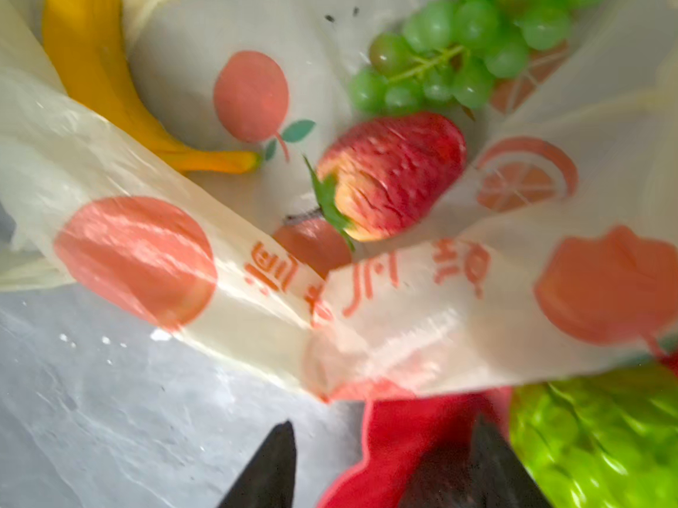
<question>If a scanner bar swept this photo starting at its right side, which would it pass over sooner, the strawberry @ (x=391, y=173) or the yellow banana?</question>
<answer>the strawberry</answer>
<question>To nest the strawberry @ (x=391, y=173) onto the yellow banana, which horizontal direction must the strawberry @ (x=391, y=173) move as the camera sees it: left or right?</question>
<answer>left</answer>
